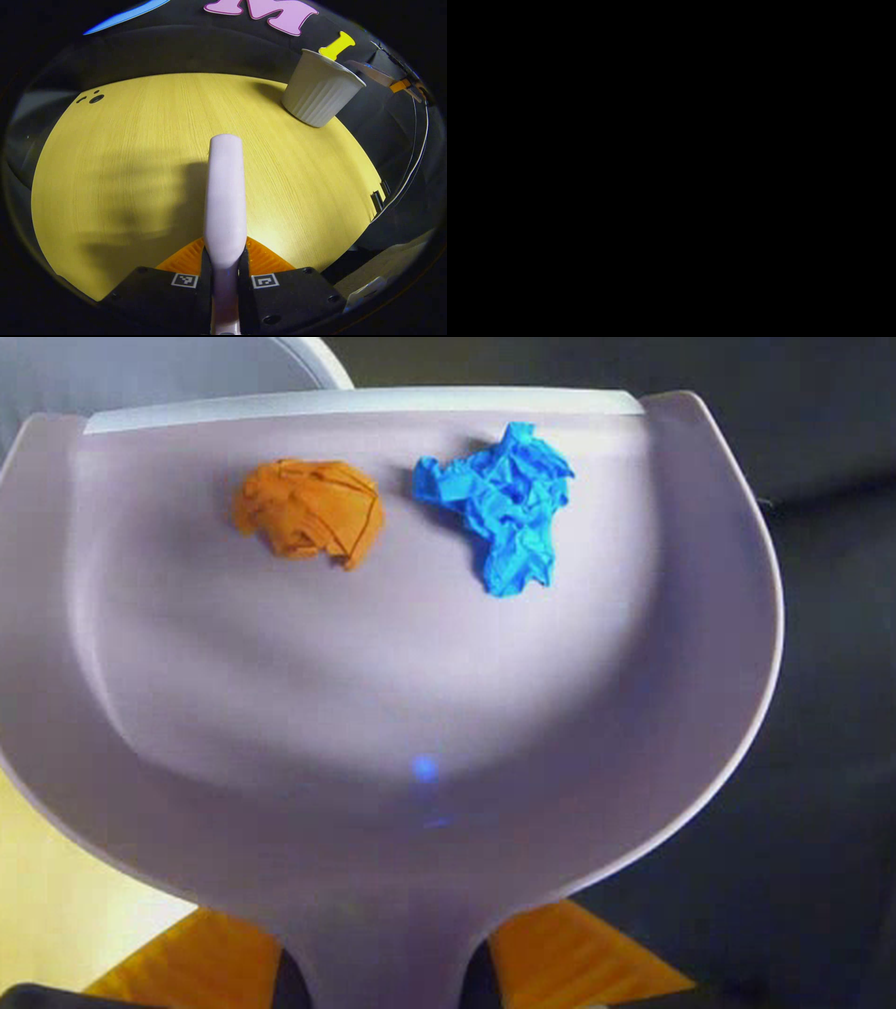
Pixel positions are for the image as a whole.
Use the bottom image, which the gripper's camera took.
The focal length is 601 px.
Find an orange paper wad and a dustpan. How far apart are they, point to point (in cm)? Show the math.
Orange paper wad: at (309, 507), depth ≈ 15.8 cm
Dustpan: at (379, 701), depth ≈ 16.1 cm
Offset in the image plane ≈ 6.2 cm
Depth offset = 16.1 − 15.8 = 0.3 cm
Straight-line distance = √(offset in the image plane² + depth offset²) = √(6.2² + 0.3²) = 6.2 cm
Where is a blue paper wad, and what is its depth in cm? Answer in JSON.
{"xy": [501, 505], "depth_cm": 15.7}
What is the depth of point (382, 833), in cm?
14.0
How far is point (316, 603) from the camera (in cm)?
16.5
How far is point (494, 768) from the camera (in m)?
0.152
